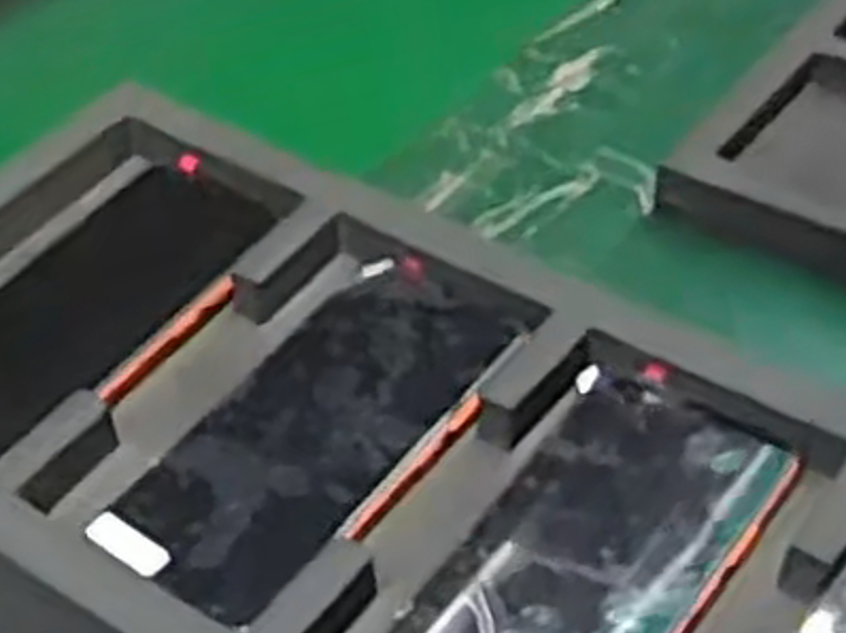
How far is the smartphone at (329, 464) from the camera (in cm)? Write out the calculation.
Opposite edges: (154, 584), (453, 286)
True size parallel to the image plane ≈ 15.0 cm
Size in pixels = √((453 - 154)² + (584 - 286)²) = 422 px
Focal length ≈ 1460 px
Depth = focal length · true size / size in pixels = 1460 · 15.0 / 422 = 51.9 cm
